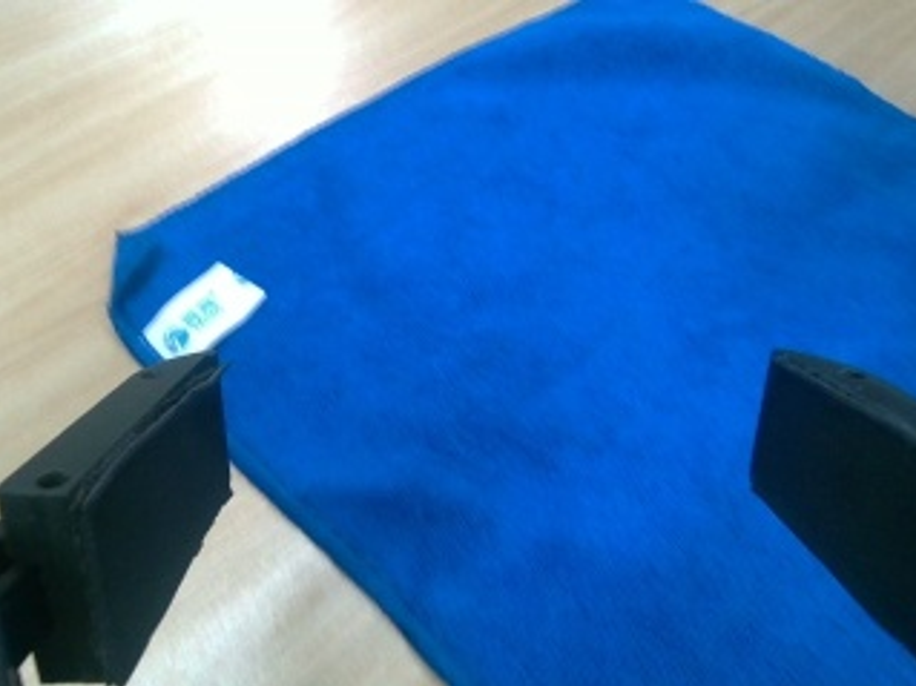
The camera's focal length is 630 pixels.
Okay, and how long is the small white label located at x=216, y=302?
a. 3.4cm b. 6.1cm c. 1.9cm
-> a
